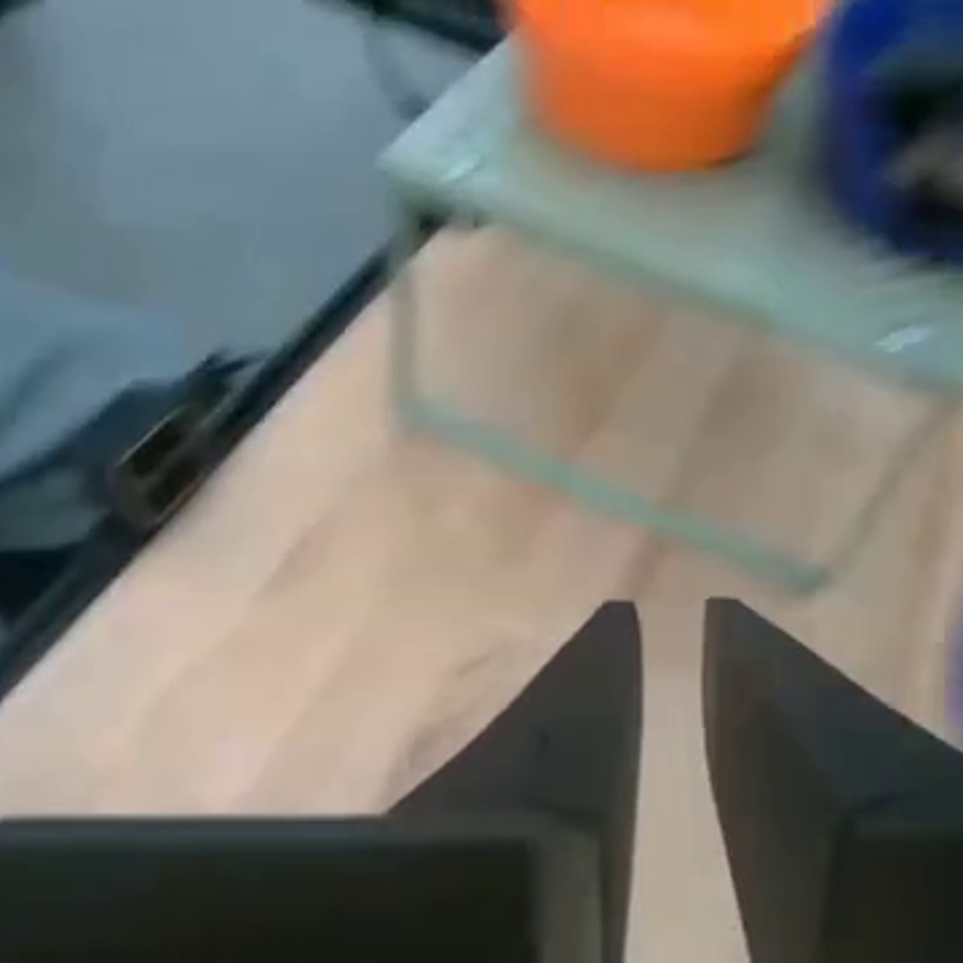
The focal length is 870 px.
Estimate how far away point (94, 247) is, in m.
1.677
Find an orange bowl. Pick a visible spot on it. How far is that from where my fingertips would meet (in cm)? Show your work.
Where the fingertips would meet: at (679, 638), depth ~ 10.9 cm
Orange bowl: at (651, 70), depth ~ 30.9 cm
Forward = object depth - fingertip depth = 30.9 - 10.9 = 20.0 cm
Right of the fingertips ~ 1.0 cm
Down from the fingertips ~ -16.8 cm
Straight-line distance = sqrt(forward**2 + right**2 + down**2) = sqrt(20.0**2 + 1.0**2 + (-16.8)**2) = 26.1 cm
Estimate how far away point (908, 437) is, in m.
0.496
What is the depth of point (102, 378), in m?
0.670
